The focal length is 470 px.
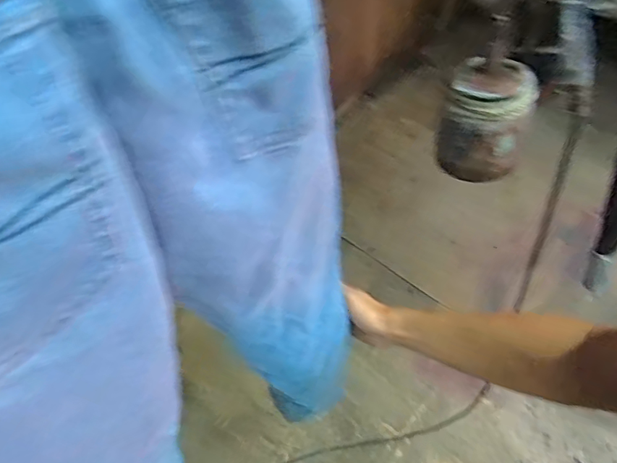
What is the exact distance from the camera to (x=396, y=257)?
194.2 centimetres

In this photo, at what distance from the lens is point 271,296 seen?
370 millimetres

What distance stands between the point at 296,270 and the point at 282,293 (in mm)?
26

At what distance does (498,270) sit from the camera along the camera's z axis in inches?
72.97

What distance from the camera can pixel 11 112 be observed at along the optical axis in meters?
0.133

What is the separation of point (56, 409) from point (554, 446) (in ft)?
5.055

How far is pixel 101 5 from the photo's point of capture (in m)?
0.173

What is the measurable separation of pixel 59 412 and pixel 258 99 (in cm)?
17.4

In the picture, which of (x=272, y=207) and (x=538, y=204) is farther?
(x=538, y=204)

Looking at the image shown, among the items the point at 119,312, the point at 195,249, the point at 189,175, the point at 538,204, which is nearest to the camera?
the point at 119,312

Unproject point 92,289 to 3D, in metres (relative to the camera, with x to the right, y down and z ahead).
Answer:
(-0.089, 0.024, 0.193)

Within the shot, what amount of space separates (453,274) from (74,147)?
6.172ft

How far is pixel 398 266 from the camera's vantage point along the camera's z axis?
1.911 meters

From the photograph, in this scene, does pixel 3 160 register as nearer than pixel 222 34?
Yes

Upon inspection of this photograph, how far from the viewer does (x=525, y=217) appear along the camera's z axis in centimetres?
186.2

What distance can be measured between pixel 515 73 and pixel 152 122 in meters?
0.469

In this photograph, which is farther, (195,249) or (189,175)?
(195,249)

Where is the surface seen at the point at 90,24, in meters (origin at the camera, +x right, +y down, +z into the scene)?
(-0.081, -0.077, 0.175)

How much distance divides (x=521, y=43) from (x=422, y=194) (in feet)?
5.121

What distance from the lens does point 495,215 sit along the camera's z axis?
6.263 ft

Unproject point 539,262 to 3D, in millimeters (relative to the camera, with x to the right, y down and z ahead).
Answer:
(885, 118, 1793)

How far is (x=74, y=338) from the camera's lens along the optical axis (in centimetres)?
19.7

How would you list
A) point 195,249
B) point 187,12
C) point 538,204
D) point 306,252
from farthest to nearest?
point 538,204 > point 306,252 > point 195,249 > point 187,12
